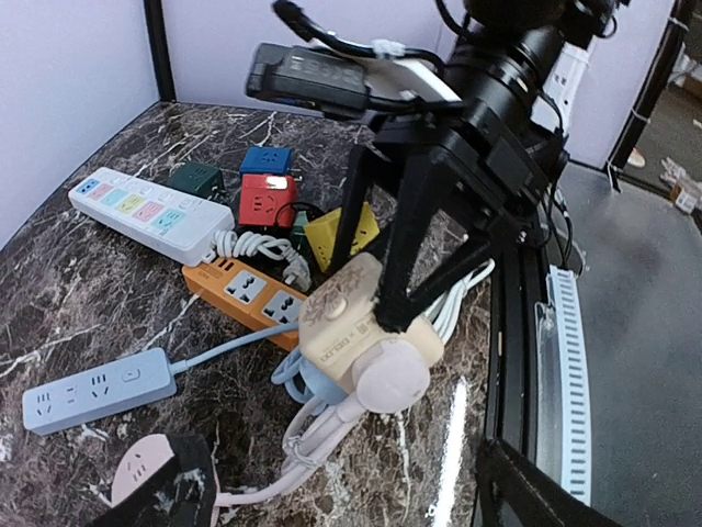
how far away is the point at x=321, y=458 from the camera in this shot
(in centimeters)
20.0 cm
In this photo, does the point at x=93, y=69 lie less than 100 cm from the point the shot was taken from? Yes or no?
Yes
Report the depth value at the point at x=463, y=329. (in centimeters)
39.2 cm
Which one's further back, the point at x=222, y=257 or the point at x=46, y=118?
The point at x=46, y=118
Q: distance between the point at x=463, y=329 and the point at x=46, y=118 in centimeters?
72.7 cm
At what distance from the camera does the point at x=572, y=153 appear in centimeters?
65.4 cm
